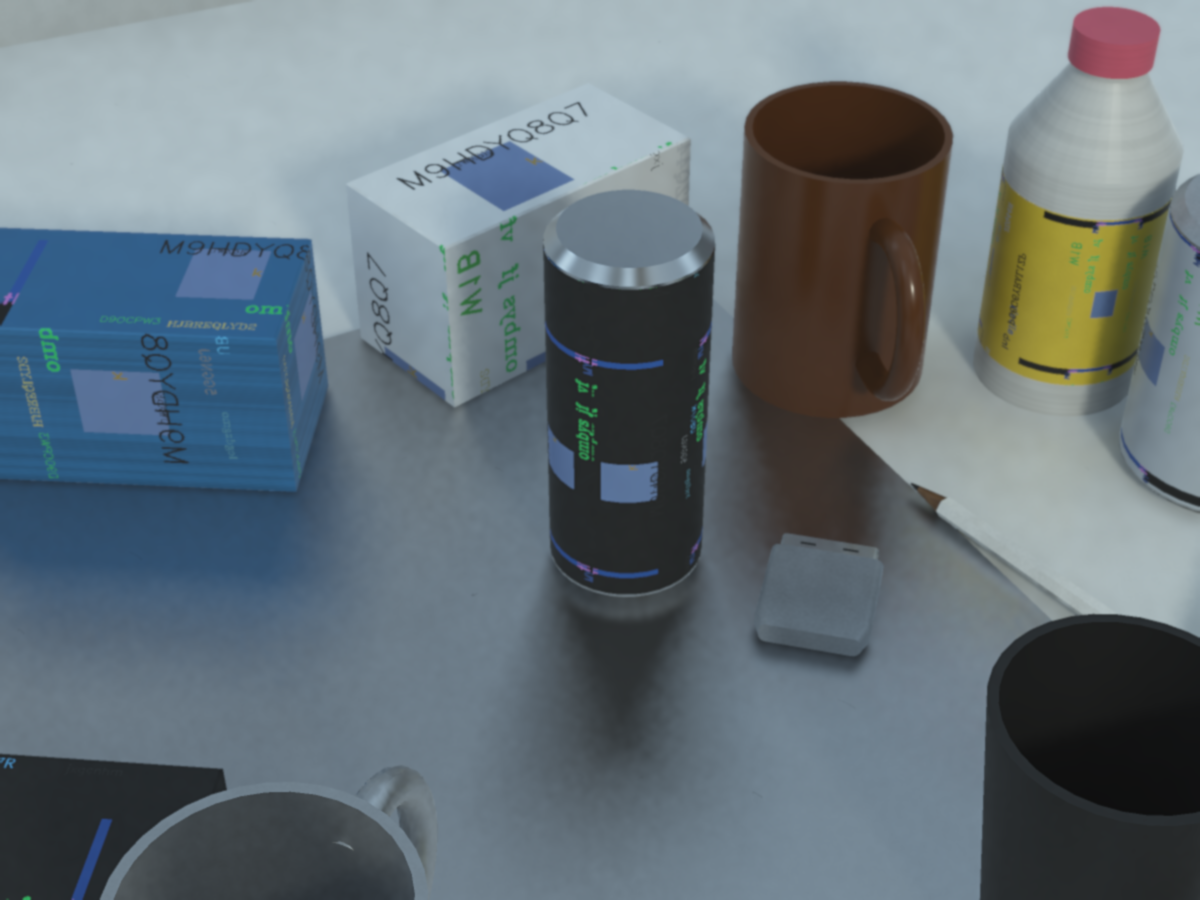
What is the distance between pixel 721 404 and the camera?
722mm

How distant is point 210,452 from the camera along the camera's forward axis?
671mm

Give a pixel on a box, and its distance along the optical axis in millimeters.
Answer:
(486, 230), 685 millimeters

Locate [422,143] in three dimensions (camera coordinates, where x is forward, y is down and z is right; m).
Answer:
(0.886, -0.146, -0.084)

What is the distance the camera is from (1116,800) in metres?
0.513

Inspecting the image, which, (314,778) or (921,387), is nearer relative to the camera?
(314,778)

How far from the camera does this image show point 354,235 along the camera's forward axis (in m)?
0.723

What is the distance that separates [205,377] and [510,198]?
0.443 feet

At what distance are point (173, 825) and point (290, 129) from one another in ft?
1.725

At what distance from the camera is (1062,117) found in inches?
26.00

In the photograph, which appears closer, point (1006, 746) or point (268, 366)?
point (1006, 746)

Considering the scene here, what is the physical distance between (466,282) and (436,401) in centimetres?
5.6

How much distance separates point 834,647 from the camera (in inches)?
24.18

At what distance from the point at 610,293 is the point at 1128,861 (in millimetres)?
221

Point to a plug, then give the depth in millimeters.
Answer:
[819,595], 625 millimeters

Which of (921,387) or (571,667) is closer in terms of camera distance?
(571,667)

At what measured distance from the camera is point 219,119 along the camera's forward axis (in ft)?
2.968

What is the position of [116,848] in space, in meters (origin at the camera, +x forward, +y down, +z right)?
(0.517, 0.110, -0.134)

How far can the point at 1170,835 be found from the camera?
1.420ft
